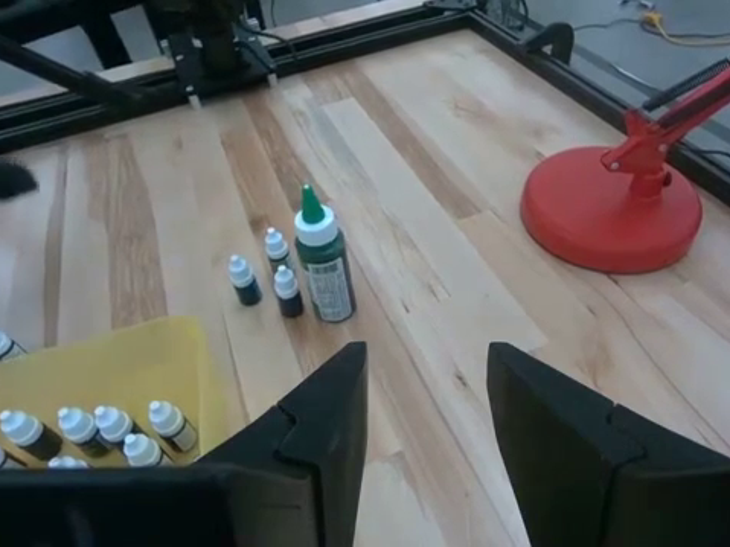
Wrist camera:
How wide must the gripper open to fit around the small green bottle @ (x=320, y=241)?
[a] 3.2 cm
[b] 2.0 cm
Answer: a
What's the range from the camera to the yellow tray @ (x=140, y=364)?
[a] 33.5 cm
[b] 21.8 cm
Answer: a
